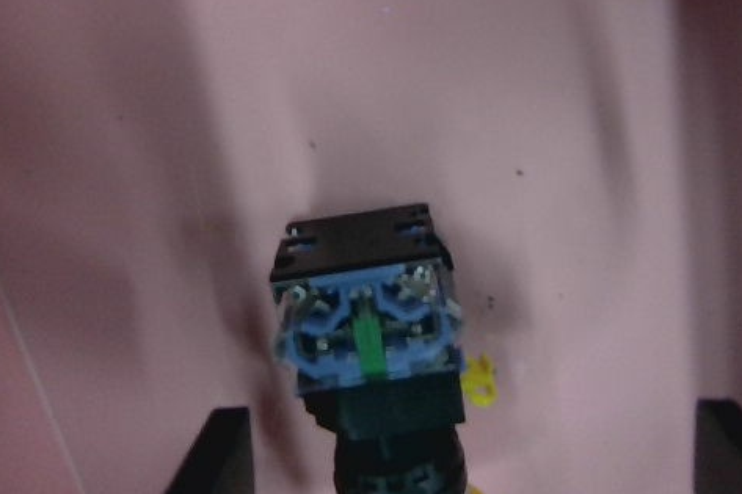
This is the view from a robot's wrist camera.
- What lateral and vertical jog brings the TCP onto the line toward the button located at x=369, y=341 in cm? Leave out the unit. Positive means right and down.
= -2.0, -2.5
